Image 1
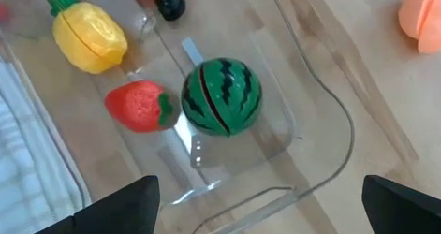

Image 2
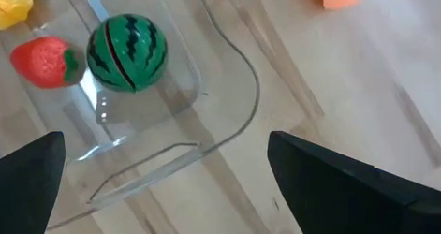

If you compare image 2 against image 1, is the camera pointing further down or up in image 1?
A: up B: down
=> A
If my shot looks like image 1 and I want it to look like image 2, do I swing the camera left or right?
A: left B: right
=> B
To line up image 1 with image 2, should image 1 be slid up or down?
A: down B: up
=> B
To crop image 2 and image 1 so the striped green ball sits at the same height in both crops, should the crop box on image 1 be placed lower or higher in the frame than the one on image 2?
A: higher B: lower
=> B
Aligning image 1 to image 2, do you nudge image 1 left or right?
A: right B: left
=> B
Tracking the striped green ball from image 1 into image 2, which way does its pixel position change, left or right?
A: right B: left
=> B
